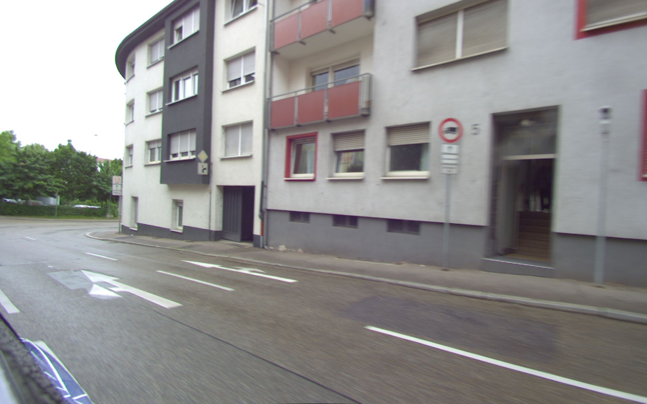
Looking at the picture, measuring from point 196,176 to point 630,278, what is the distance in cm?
1444

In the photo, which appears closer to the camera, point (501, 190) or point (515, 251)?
point (501, 190)

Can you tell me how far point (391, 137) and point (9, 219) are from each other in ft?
167

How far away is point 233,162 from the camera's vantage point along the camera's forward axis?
13.9 metres

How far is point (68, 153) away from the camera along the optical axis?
45421 mm

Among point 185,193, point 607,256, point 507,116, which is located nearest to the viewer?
point 607,256

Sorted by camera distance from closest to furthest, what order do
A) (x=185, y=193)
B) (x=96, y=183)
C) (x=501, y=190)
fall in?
(x=501, y=190)
(x=185, y=193)
(x=96, y=183)

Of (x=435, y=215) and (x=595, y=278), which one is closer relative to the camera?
(x=595, y=278)

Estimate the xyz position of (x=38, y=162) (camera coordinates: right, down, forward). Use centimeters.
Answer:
(-3424, -459, 4110)

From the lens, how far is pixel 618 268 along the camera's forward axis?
6111mm

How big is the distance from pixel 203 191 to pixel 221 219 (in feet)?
5.18

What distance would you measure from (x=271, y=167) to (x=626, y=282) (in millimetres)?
10013

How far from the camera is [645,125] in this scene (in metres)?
5.85

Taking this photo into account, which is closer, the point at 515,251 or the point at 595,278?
the point at 595,278

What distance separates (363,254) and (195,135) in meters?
10.2

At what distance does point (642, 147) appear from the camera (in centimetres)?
588

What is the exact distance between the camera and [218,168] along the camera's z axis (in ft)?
48.0

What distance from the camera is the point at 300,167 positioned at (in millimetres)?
13982

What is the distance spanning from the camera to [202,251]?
13.5 metres

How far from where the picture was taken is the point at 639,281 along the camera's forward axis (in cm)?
589

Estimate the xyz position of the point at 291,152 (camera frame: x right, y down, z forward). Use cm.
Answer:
(-96, -168, 1199)

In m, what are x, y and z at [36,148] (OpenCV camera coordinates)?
(-36.19, -6.47, 43.11)

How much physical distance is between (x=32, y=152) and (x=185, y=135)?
4089 centimetres
